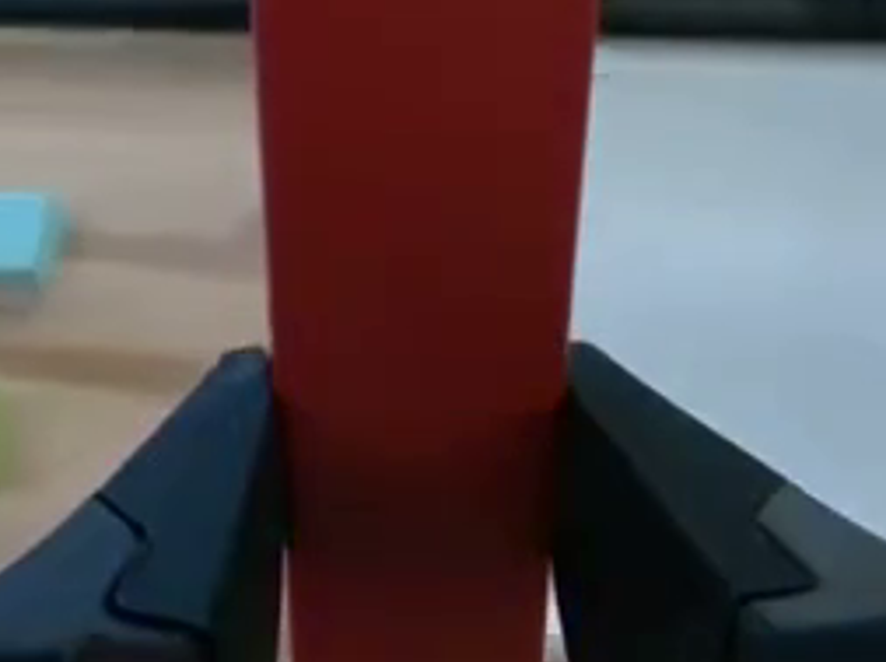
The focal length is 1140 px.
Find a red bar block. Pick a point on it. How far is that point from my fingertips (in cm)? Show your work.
Where the fingertips would meet: pixel (406, 394), depth ~ 10.9 cm
Red bar block: pixel (421, 96), depth ~ 8.2 cm
Ahead = object depth - fingertip depth = 8.2 - 10.9 = -2.7 cm
Right of the fingertips ~ -0.1 cm
Down from the fingertips ~ -2.6 cm
Distance = sqrt(ahead**2 + right**2 + down**2) = sqrt((-2.7)**2 + (-0.1)**2 + (-2.6)**2) = 3.7 cm
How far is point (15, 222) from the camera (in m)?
0.403
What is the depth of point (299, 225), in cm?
8.7
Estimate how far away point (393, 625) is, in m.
0.103
